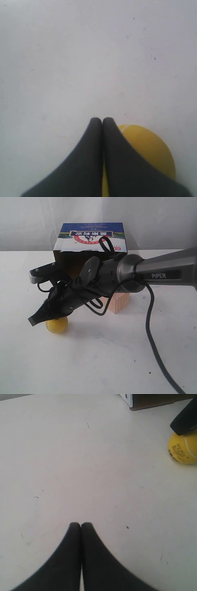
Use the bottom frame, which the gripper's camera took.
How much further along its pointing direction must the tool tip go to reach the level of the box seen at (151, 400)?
38.2 cm

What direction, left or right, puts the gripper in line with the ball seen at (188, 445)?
Right

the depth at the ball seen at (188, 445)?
28.6 cm

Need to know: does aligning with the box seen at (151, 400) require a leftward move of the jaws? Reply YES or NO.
NO

